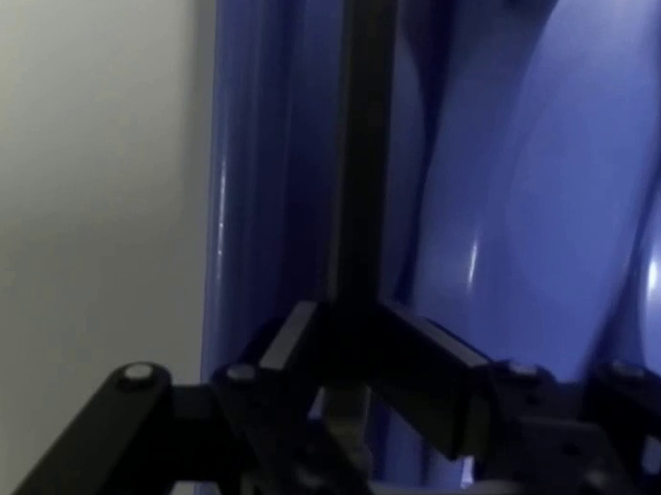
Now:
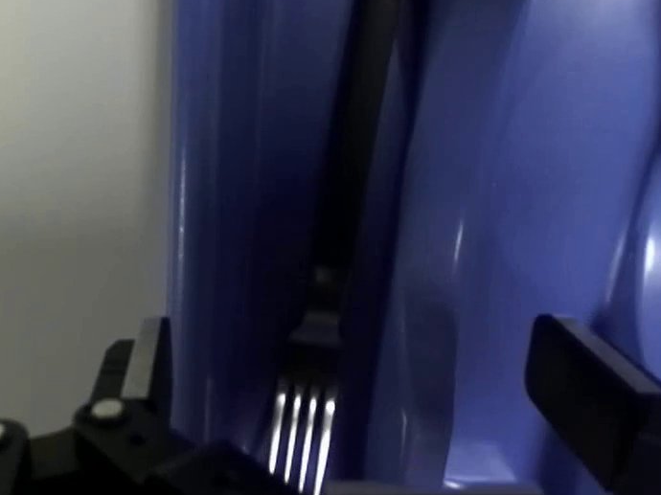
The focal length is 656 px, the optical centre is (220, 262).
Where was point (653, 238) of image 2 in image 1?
[656, 258]
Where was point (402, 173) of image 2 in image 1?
[421, 195]
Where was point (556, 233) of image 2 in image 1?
[564, 251]
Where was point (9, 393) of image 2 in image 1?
[46, 398]
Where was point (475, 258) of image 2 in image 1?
[489, 274]
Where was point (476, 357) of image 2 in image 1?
hidden
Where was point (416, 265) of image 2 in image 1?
[433, 281]
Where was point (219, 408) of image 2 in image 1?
hidden
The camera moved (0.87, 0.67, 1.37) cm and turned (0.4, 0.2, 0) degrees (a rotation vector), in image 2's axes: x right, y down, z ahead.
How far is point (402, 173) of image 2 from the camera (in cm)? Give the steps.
Match in image 1: (421, 195)
Lens distortion: small
Without the rotation = (421, 195) rotated by (-0.4, -0.2, 0) degrees = (418, 200)
Shift in y = 200 − 173 = 27 px
Pixels from centre = 200 − 262 = -62 px
Depth = (focal length × move down − pixels from centre × move ahead) / shift = (656 × 0.67 − (-62) × 1.37) / 27 = (439.52 − (-84.94)) / 27 = 524.46 / 27 = 19.4 cm
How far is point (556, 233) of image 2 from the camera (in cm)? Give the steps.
Match in image 1: (564, 251)
Lens distortion: small
Without the rotation = (564, 251) rotated by (-0.4, -0.2, 0) degrees = (561, 256)
Shift in y = 256 − 233 = 23 px
Pixels from centre = 256 − 262 = -6 px
Depth = (focal length × move down − pixels from centre × move ahead) / shift = (656 × 0.67 − (-6) × 1.37) / 23 = (439.52 − (-8.22)) / 23 = 447.74 / 23 = 19.5 cm
